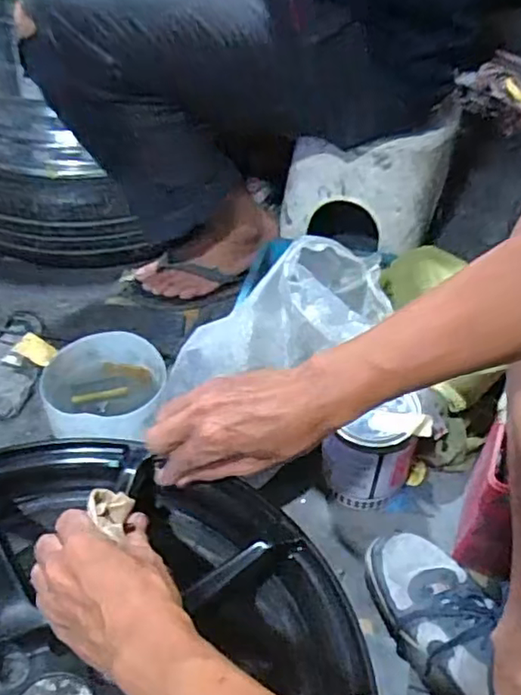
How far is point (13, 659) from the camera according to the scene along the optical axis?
41.1cm

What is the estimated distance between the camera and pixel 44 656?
1.325 feet

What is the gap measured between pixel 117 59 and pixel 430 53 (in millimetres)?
389

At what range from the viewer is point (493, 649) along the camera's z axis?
0.505 meters

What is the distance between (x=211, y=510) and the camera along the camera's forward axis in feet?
1.610

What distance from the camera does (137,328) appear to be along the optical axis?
949 millimetres

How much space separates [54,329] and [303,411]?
581 millimetres

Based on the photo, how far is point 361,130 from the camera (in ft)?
2.920

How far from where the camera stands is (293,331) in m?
0.708

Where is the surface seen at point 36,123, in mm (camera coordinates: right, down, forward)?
(-304, -290, 882)

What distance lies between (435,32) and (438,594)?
0.664 metres

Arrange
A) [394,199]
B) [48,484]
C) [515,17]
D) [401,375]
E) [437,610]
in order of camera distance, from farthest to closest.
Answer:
1. [515,17]
2. [394,199]
3. [437,610]
4. [48,484]
5. [401,375]

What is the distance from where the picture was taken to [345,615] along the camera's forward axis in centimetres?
40.3

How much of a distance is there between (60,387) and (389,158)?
0.560 metres

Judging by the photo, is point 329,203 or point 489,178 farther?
point 489,178

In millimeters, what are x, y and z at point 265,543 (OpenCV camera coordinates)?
(3, 152, 450)

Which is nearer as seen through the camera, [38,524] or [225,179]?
[38,524]

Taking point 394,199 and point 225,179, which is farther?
point 394,199

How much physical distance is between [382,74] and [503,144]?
68.0cm

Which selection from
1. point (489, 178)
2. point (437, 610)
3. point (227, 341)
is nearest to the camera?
point (437, 610)

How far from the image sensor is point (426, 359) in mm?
406

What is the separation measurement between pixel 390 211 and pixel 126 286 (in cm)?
41.6

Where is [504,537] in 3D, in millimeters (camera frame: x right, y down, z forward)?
(263, 208, 637)
